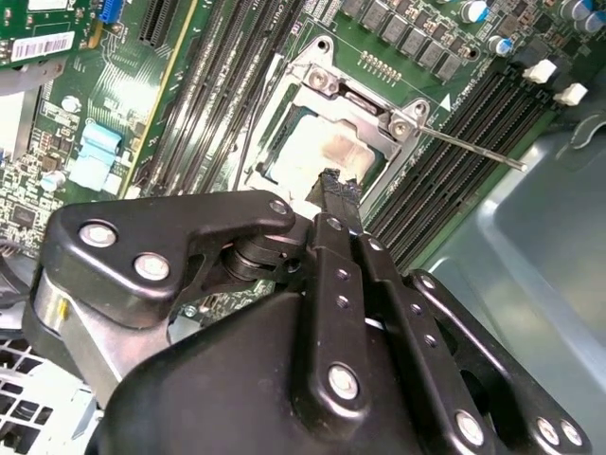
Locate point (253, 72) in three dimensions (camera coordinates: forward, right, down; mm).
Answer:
(173, -22, -70)

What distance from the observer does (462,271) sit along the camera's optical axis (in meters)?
0.20

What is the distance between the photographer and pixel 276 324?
7.7 centimetres

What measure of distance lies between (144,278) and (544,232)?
17.5 centimetres

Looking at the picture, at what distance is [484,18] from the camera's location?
0.535ft

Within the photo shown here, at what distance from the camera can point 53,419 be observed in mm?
225

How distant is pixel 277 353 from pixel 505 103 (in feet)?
0.56

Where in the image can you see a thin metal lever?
(473, 147)

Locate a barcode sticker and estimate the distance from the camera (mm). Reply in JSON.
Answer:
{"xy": [38, 45], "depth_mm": 122}

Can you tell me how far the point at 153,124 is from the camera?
16.0cm

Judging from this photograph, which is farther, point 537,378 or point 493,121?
point 493,121

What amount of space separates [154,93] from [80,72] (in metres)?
0.03

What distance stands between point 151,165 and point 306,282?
134 millimetres

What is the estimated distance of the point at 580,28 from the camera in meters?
0.16

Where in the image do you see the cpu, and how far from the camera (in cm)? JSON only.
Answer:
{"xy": [318, 147], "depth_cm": 18.5}

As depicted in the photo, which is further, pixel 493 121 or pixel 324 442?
pixel 493 121

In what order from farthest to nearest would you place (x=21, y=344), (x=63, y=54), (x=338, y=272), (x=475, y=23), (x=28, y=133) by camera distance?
(x=21, y=344), (x=28, y=133), (x=475, y=23), (x=63, y=54), (x=338, y=272)

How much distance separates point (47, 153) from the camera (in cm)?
19.1

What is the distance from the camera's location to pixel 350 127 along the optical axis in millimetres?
181

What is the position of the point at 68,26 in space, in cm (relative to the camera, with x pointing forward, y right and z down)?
(13.3, -8.4, -7.2)
